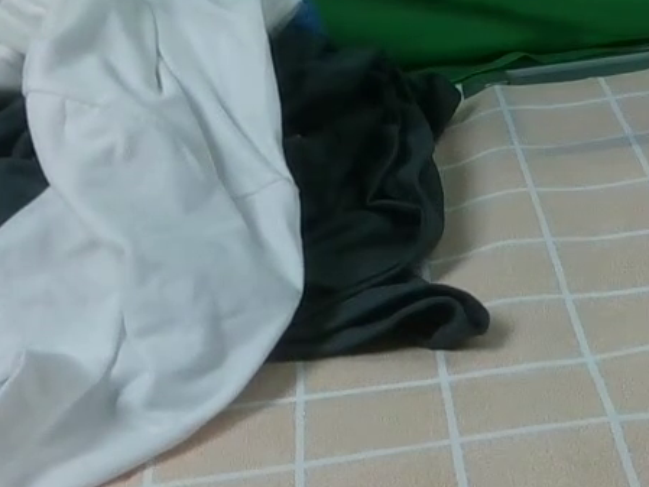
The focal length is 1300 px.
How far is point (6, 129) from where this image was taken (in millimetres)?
533

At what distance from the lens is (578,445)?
377 millimetres

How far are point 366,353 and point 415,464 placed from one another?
6.6cm

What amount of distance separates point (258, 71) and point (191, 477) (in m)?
0.177

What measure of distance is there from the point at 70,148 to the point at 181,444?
0.120m

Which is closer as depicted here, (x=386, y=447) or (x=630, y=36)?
(x=386, y=447)

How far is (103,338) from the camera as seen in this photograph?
1.372 ft

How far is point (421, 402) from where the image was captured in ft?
1.343

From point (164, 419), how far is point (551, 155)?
0.717 feet

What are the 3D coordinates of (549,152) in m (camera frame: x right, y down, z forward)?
(0.094, -0.038, 0.548)

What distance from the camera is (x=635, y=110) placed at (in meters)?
0.569

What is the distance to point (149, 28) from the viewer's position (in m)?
0.528

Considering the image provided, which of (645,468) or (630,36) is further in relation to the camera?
(630,36)

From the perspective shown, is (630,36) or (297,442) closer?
(297,442)

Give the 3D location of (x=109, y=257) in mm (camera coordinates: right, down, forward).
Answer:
(-72, 5, 441)

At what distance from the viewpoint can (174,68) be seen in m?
0.509

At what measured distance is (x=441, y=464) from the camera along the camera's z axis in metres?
0.380

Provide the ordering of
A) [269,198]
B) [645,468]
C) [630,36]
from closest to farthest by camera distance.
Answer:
[645,468] < [269,198] < [630,36]

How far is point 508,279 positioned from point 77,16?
197 mm

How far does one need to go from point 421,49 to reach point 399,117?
11.6 cm

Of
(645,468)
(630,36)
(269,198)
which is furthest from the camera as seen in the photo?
(630,36)

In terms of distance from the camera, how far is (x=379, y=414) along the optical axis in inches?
16.07

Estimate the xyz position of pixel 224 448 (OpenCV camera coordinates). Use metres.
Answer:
(-0.031, 0.064, 0.406)
